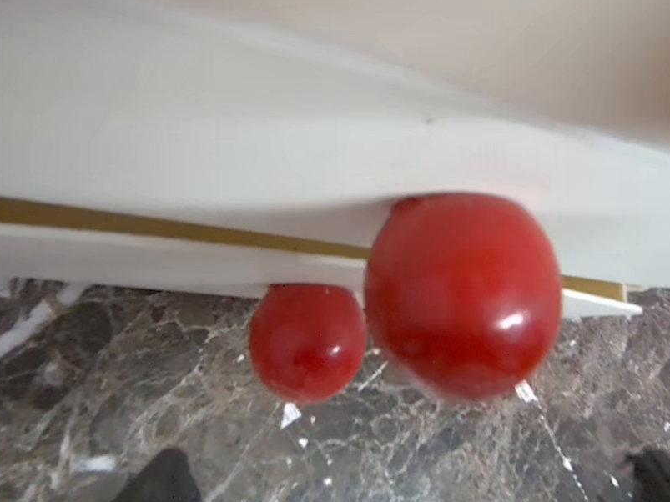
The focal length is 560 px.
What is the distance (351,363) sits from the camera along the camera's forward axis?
5.51 inches

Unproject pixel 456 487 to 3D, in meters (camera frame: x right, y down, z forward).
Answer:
(0.045, 0.078, 0.211)

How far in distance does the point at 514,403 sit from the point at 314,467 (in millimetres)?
82

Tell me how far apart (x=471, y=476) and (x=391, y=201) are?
15.8 cm

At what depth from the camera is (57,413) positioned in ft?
0.56

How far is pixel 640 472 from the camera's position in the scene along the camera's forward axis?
9.4 centimetres

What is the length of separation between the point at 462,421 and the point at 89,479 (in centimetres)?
12.0

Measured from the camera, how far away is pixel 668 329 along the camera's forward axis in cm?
25.9

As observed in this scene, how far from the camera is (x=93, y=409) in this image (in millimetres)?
175

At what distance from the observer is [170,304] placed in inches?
7.26

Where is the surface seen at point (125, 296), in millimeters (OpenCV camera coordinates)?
(-60, 11, 181)

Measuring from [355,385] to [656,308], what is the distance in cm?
15.6

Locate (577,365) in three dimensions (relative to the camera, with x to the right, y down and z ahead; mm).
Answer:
(104, 45, 236)

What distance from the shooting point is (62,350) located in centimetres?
17.4

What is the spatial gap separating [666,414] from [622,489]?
41mm

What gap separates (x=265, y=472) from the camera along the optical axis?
189 mm

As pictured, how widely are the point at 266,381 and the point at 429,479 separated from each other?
9.4 cm

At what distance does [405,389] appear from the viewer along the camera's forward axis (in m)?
0.21
